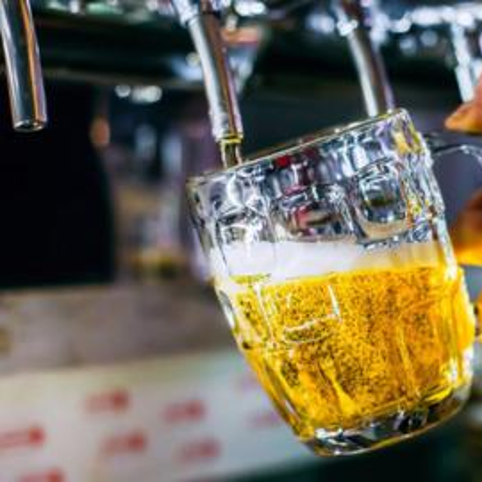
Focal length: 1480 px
Depth of pixel (15,404) minus depth of the beer mug seen at (349,279)? Tell me briefly. Answer: 213 millimeters, approximately.
Say whether pixel (388,311) is located less than 970 millimeters from the camera that shot this. Answer: Yes
How far away does pixel (279,199) sit from the point where this was shot? Answer in a sentence. Answer: Pixel (279,199) sits about 520 millimeters away.
How far is pixel (388,311) from the beer mug seen at (349,279)? Tell me briefly. Answer: Just about 19 millimeters.
distance from camera to pixel (413,288)? Answer in a sentence. Answer: Its depth is about 537 millimeters.
